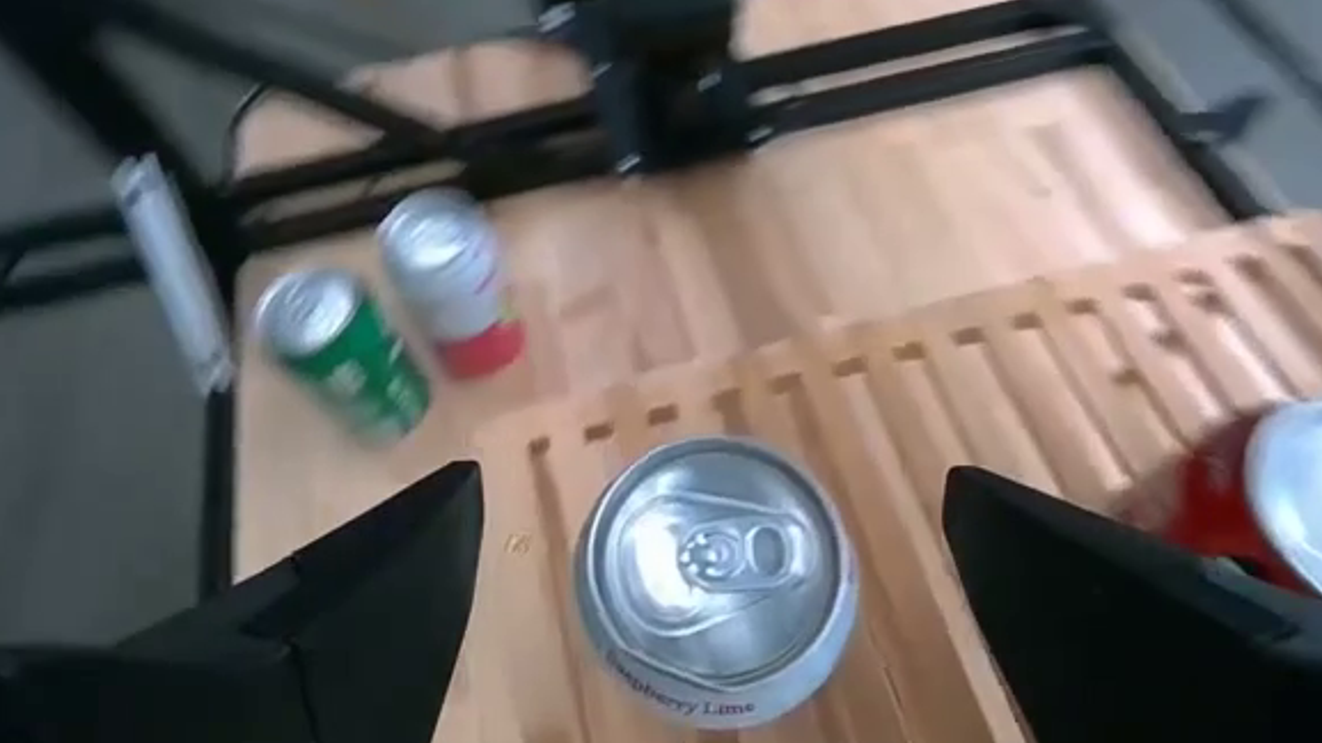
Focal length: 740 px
To guide a person at the camera from the silver-topped can near (713, 569) to the red can near (1291, 491), do I say go right or left? -> Right.
If a strip of tape covers one side edge of the picture far enough to hide the red can near (1291, 491) but not the silver-topped can near (713, 569), which edge is it on: right or left? -> Right.
